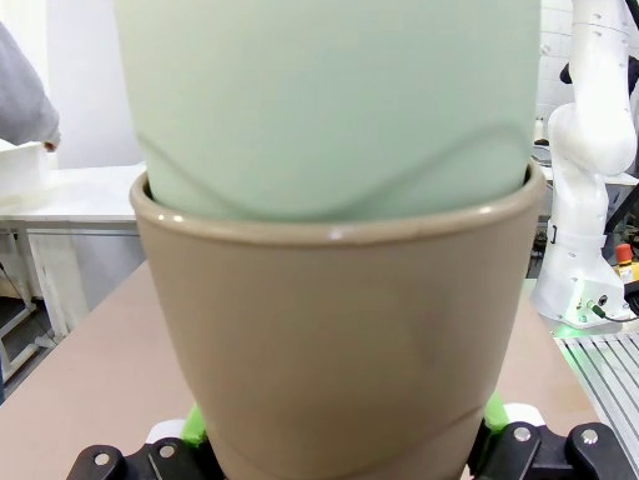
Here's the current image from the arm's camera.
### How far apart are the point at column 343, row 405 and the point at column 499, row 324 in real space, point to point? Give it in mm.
~32 mm

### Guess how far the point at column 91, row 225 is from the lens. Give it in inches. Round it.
~43 in

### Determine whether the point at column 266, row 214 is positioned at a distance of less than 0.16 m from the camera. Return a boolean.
True

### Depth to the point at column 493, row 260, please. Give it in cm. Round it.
~7 cm

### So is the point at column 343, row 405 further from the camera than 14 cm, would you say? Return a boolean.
False

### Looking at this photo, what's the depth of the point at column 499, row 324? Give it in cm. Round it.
~8 cm

